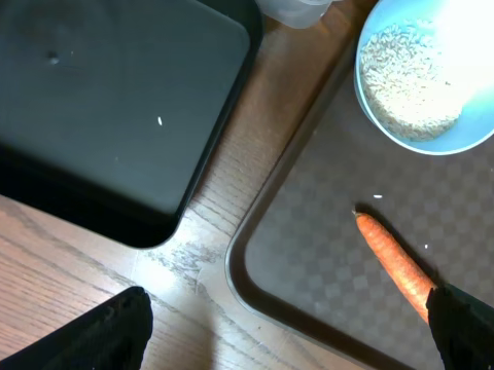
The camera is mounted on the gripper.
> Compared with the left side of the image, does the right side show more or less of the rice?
more
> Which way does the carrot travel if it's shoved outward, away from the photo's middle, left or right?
right
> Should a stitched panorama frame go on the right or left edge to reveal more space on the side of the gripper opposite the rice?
left
